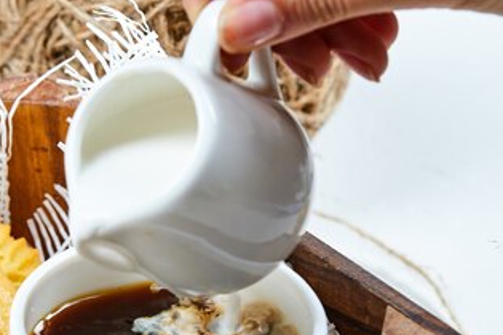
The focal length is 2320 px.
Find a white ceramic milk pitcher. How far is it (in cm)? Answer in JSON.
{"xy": [190, 171], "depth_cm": 54.5}
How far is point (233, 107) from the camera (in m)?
0.56
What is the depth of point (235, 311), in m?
0.62
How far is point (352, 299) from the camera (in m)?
0.62
